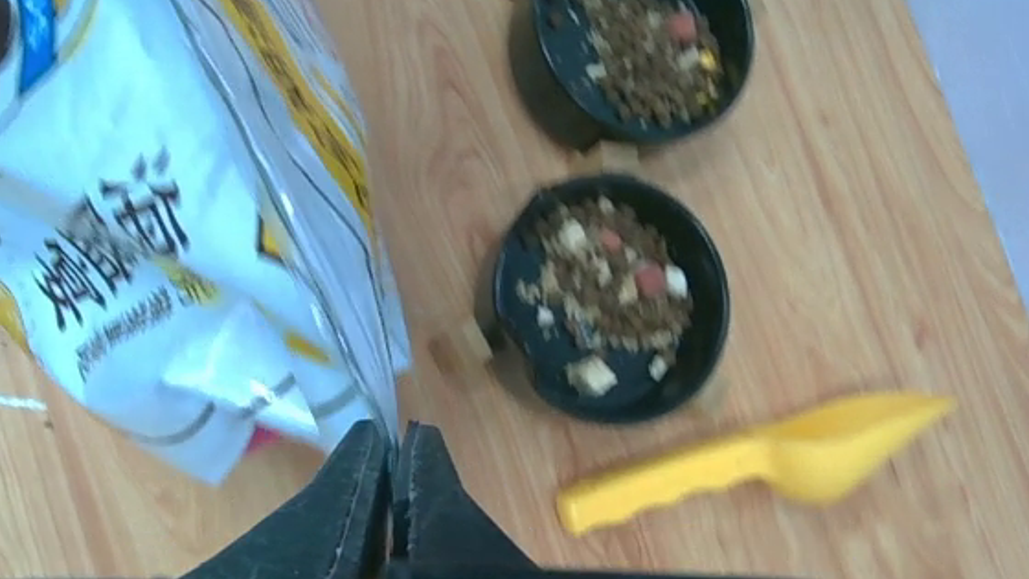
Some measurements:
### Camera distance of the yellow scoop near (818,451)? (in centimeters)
Looks like 40.2cm.

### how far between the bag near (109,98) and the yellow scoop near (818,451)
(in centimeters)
Estimated: 37.1cm.

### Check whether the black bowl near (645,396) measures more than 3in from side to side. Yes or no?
Yes

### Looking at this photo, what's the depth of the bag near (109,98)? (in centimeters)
Its depth is about 17.8cm.

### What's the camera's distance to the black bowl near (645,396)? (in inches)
Approximately 16.1in.

